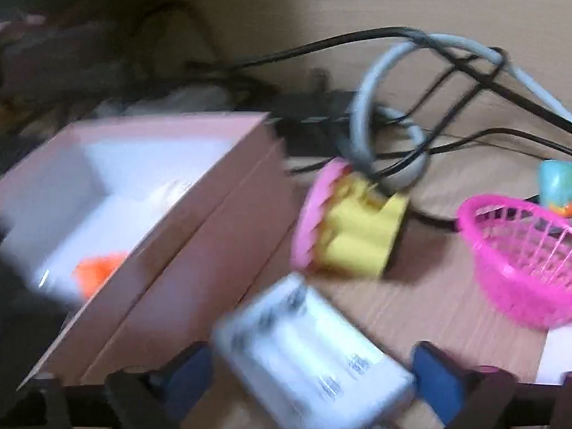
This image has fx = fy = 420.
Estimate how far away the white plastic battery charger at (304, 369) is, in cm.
18.7
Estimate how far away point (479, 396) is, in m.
0.080
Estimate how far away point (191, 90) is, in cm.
37.2
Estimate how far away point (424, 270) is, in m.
0.225
